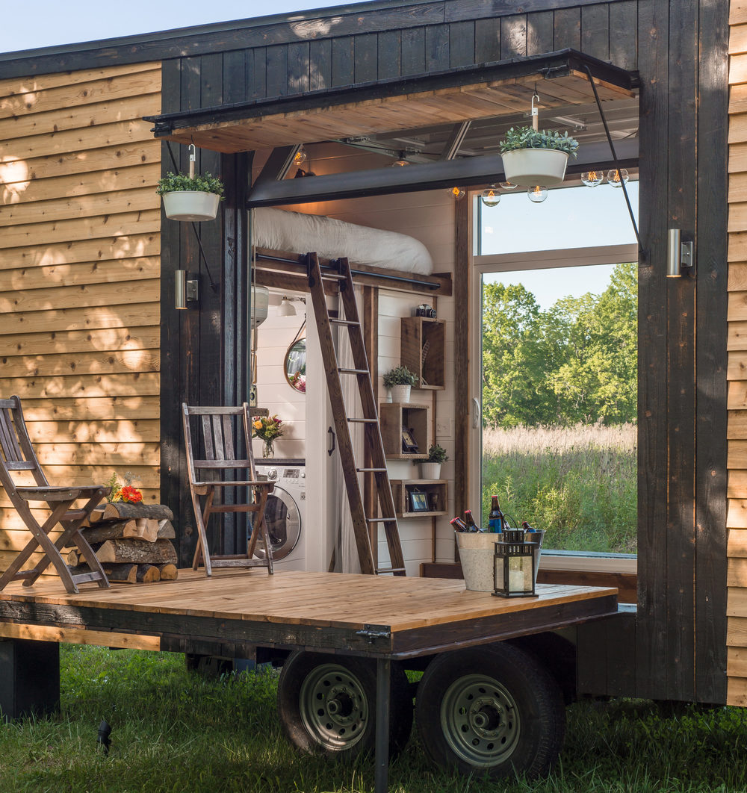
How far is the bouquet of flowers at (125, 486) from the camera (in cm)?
569.9
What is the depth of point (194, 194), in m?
5.914
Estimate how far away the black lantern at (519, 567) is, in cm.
472.7
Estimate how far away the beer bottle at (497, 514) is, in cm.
493.8
